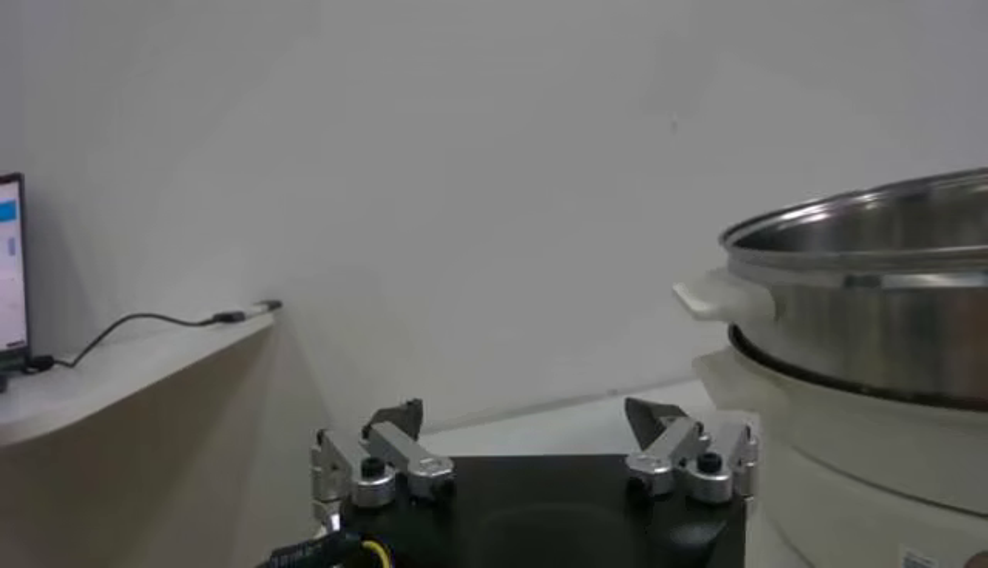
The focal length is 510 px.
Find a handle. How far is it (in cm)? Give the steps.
Location: (718, 298)
Edges: (675, 294), (771, 294)
Size in the image = 771 - 675 = 96 px
Physical size ≈ 6.2 cm
Distance = focal length * physical size / size in the image = 510 * 6.2 / 96 = 32.9 cm
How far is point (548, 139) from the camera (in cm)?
62.5
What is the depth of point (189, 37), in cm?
63.0
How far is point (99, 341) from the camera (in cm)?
66.8
